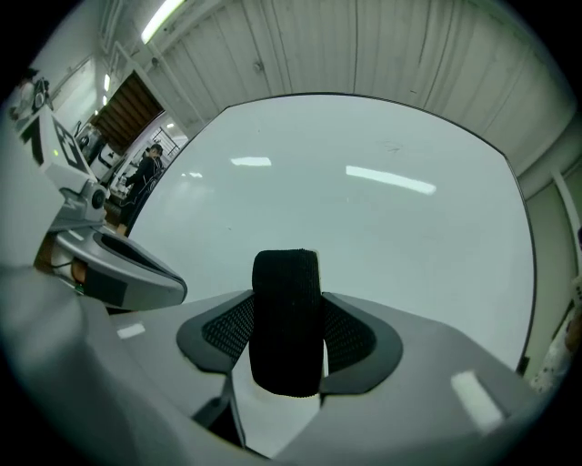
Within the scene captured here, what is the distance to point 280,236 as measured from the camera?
18.8 centimetres

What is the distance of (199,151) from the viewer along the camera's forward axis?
36.4cm

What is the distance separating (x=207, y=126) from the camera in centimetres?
44.8

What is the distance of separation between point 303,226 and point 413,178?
0.191m

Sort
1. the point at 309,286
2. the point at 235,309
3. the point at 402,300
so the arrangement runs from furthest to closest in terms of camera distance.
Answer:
the point at 402,300
the point at 309,286
the point at 235,309

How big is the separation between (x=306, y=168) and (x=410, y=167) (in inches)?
7.01

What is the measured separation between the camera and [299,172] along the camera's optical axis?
221mm

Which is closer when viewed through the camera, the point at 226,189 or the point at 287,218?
the point at 287,218

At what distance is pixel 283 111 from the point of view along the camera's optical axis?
1.064 feet

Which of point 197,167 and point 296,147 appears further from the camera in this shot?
point 197,167

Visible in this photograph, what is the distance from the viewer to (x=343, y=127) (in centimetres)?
24.0

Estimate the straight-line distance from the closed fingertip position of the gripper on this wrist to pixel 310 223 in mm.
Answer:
104

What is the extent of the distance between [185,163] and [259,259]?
1.587 ft

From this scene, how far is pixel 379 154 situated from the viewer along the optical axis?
19.6cm

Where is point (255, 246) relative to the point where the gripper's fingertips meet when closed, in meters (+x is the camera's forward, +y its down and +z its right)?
(0.086, -0.031, -0.046)

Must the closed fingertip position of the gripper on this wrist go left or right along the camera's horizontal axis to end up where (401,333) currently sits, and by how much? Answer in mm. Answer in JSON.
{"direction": "right", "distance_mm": 50}

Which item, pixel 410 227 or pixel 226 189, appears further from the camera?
pixel 226 189

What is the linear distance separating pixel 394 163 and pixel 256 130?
0.331 metres

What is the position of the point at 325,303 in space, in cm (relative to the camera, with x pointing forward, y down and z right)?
(8.5, 4.9, 2.2)

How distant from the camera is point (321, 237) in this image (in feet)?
0.569

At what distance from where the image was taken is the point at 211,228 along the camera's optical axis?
0.227 meters

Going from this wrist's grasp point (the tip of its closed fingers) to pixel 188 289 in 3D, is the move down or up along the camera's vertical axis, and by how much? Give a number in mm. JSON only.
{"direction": "down", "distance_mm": 51}

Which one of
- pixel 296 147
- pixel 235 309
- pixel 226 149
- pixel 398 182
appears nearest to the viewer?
pixel 235 309

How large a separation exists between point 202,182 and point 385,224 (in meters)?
0.376

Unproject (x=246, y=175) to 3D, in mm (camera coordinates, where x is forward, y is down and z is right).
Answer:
(252, -109, -88)

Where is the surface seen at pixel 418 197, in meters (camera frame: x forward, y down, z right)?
(0.155, -0.047, 0.184)

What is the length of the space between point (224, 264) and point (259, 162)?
0.203 meters
